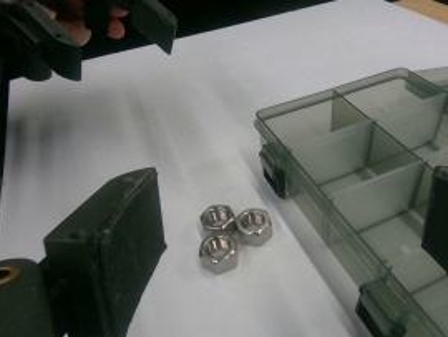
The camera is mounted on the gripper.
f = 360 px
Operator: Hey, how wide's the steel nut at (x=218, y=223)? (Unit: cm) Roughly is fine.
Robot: roughly 2cm
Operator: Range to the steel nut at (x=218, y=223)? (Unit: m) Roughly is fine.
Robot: roughly 0.22m
